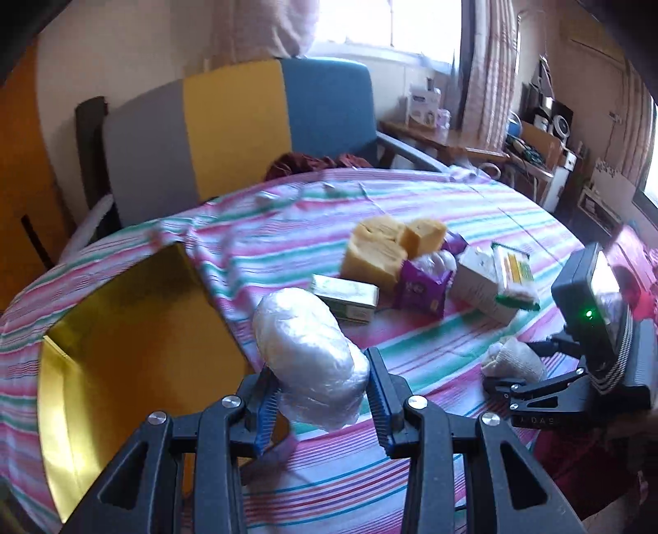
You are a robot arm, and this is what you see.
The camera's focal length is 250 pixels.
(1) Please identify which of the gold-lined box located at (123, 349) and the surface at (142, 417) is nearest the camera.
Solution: The surface at (142, 417) is nearer the lens.
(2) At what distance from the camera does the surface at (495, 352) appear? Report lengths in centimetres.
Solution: 19.2 cm or so.
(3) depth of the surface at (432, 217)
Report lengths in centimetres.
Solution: It's about 43.2 cm away.
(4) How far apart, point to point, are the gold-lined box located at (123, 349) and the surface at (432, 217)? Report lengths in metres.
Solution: ~0.536 m
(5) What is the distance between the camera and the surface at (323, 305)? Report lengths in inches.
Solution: Approximately 4.2 in.
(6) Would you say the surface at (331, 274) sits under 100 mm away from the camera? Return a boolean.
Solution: False
